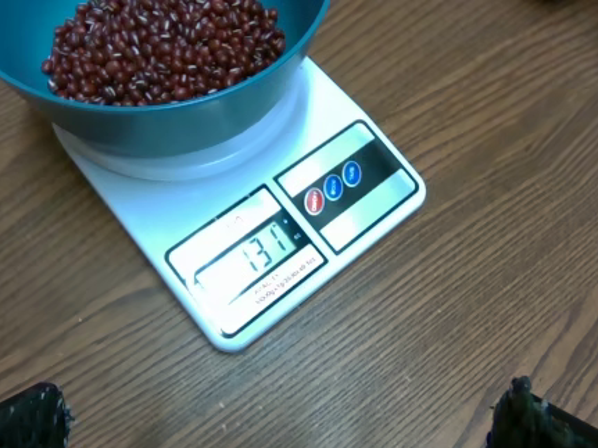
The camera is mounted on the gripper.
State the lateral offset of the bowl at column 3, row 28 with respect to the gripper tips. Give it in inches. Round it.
5 inches left.
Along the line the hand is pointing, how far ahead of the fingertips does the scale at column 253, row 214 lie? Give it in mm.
156 millimeters.
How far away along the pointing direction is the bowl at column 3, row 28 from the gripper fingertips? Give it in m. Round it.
0.16 meters.
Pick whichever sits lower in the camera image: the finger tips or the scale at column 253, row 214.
The finger tips.
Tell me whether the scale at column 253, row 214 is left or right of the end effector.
Left.
